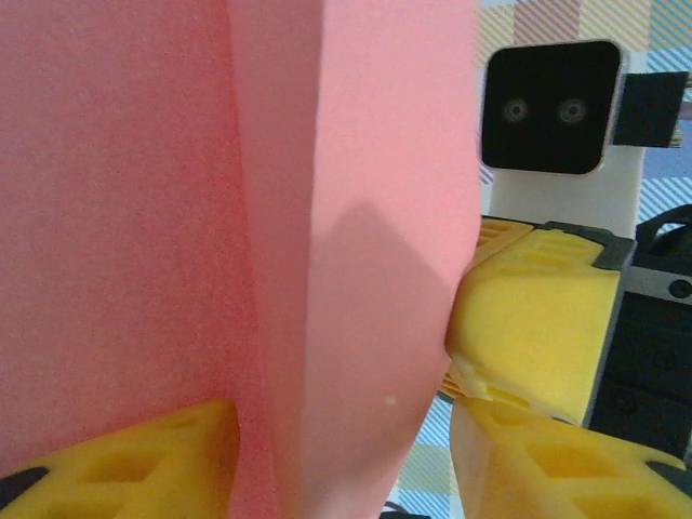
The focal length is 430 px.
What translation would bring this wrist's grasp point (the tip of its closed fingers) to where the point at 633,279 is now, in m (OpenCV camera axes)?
(0.096, -0.029, 0.047)

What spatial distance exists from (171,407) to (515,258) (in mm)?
80

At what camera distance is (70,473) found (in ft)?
0.204

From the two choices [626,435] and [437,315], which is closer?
[437,315]

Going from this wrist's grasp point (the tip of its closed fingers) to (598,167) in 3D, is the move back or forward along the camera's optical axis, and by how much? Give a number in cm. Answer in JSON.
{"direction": "forward", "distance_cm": 4.8}

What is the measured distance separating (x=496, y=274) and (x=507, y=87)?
3.81 inches

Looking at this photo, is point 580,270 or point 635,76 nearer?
point 580,270

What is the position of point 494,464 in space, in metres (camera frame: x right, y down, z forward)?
(0.025, 0.033, 0.069)

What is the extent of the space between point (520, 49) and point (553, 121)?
0.028m

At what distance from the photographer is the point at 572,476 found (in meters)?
0.070

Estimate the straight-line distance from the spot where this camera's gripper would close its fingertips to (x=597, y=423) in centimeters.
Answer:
9.3

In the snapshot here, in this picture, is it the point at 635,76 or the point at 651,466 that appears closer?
the point at 651,466

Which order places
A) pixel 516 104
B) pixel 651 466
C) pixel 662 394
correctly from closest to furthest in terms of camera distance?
pixel 651 466 < pixel 662 394 < pixel 516 104

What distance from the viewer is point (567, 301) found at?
0.282 ft

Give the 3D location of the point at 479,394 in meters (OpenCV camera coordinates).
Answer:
(0.036, 0.034, 0.109)

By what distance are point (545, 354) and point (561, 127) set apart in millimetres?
93

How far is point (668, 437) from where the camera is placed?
0.409ft

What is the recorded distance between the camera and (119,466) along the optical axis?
0.229 feet

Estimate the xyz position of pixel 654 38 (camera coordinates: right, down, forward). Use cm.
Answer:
(39.7, -28.1, 53.0)

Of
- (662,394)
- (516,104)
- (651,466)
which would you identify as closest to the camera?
(651,466)

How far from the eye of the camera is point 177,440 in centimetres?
7.1

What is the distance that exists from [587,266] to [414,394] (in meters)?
0.046

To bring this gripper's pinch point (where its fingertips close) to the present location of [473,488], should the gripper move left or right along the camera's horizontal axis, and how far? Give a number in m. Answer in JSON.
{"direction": "right", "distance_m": 0.024}

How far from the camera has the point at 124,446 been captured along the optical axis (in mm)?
70

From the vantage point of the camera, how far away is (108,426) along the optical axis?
0.280 feet

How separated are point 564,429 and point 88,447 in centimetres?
8.0

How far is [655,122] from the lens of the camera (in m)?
0.134
